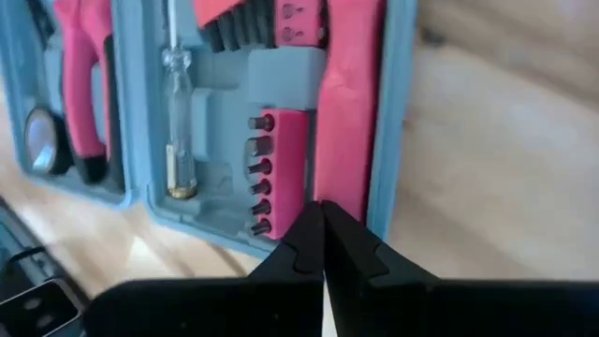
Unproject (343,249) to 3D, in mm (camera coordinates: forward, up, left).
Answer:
(77, -20, -11)

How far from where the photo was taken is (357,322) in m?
0.07

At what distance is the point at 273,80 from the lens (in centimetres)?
11.1

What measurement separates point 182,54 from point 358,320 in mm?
127

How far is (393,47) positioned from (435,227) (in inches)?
2.69

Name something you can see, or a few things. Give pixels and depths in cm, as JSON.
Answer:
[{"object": "screwdriver", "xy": [178, 122], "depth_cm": 14.1}, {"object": "bit holder", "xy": [280, 168], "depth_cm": 11.3}]

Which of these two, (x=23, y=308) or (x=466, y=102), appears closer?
(x=466, y=102)

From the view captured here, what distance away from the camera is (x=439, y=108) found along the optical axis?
10.8cm

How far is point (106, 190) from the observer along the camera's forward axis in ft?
0.57

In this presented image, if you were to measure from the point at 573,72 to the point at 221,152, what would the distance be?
0.432ft

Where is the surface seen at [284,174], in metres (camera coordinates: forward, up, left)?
(0.114, -0.002, 0.005)

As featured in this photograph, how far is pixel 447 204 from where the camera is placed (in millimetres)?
112

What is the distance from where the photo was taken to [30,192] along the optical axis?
0.814 ft

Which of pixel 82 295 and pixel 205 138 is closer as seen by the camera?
pixel 205 138

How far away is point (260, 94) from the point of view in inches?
4.51

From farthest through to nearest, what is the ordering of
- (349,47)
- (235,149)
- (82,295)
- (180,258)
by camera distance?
(82,295) > (180,258) > (235,149) > (349,47)

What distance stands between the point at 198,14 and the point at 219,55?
0.02 metres

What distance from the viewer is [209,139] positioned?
141 mm
